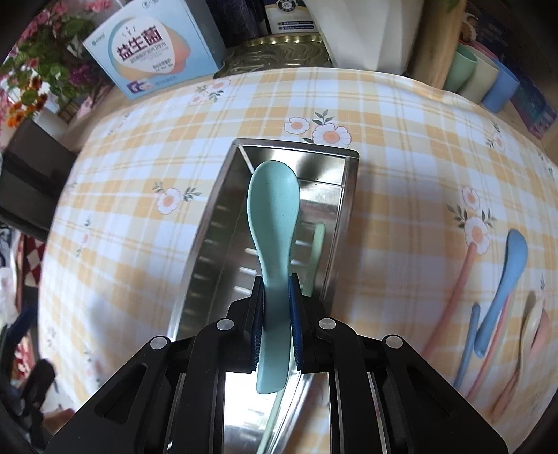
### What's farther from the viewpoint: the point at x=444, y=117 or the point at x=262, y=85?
the point at x=262, y=85

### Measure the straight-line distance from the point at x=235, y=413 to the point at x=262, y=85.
364 mm

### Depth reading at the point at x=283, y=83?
234 mm

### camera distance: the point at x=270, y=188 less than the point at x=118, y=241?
yes

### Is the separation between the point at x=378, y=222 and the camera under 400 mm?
yes

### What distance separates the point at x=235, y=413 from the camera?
130 mm

